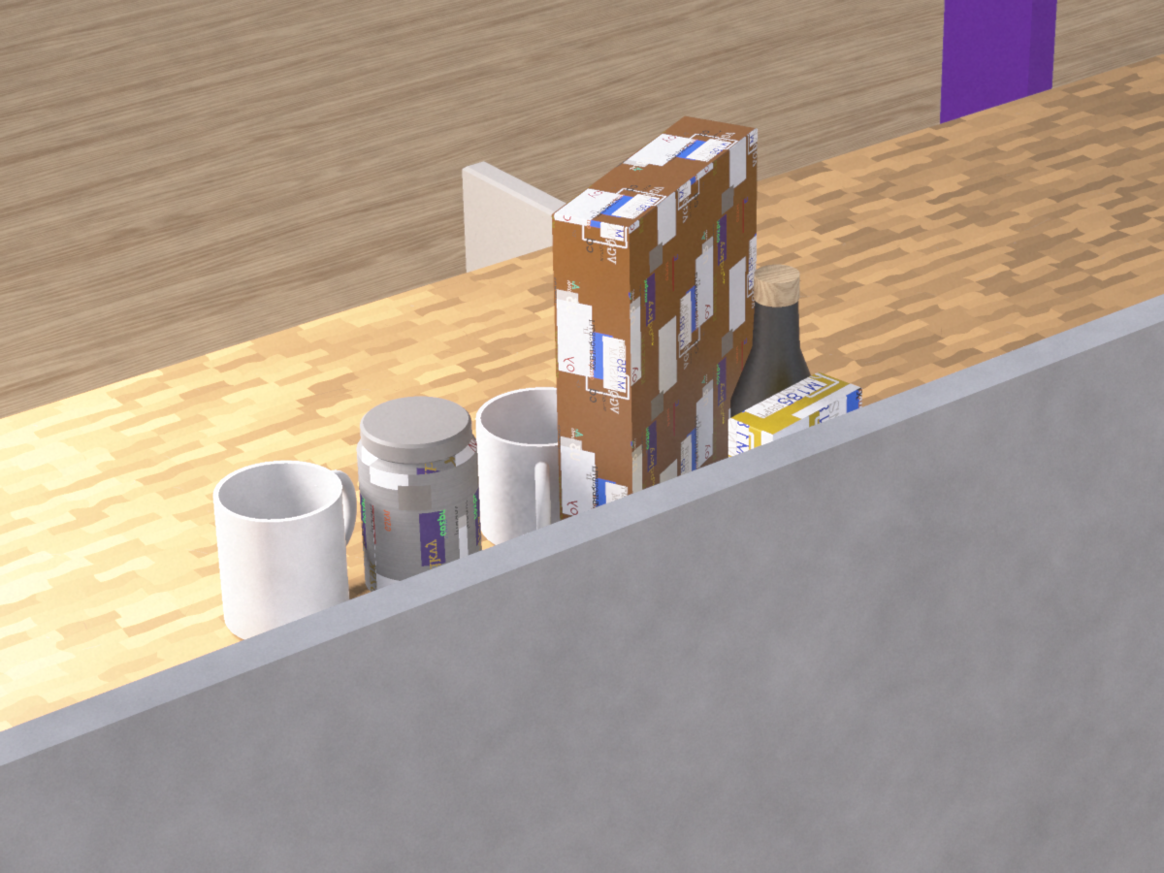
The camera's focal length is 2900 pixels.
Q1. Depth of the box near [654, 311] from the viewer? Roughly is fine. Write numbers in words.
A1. One hundred ninety-two centimetres

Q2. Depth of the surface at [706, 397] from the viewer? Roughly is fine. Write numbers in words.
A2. Two hundred three centimetres

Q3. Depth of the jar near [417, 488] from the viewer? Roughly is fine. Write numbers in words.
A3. One hundred ninety-two centimetres

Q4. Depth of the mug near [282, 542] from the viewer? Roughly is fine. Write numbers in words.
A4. One hundred ninety centimetres

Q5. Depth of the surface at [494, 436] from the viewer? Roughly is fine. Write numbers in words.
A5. Two hundred one centimetres

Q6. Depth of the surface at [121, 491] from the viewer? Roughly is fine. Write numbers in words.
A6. Two hundred fourteen centimetres

